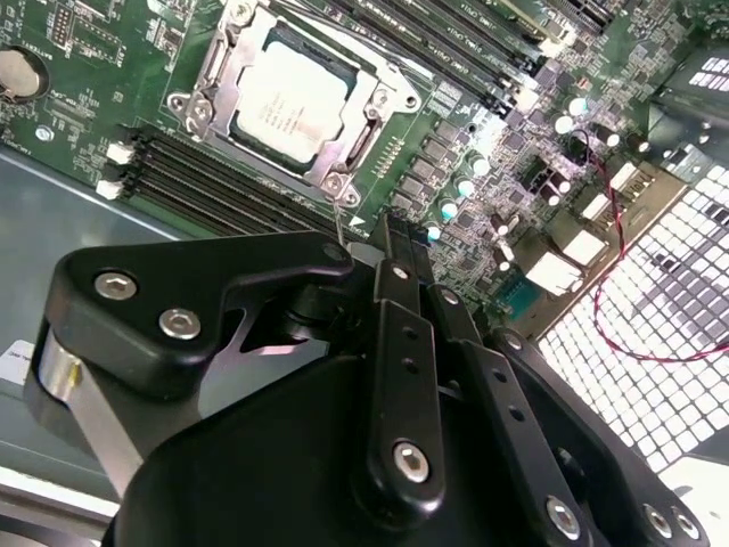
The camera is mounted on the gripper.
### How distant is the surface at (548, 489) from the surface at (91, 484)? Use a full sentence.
The distance of the surface at (91, 484) from the surface at (548, 489) is about 11.8 cm.

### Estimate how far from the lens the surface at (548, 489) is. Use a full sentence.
From the look of it, the surface at (548, 489) is 6.8 cm from the camera.

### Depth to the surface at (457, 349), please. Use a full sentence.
In camera coordinates, the surface at (457, 349) has a depth of 10.0 cm.

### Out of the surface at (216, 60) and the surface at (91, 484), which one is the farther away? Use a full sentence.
Looking at the surface at (216, 60) and the surface at (91, 484), the one further back is the surface at (216, 60).

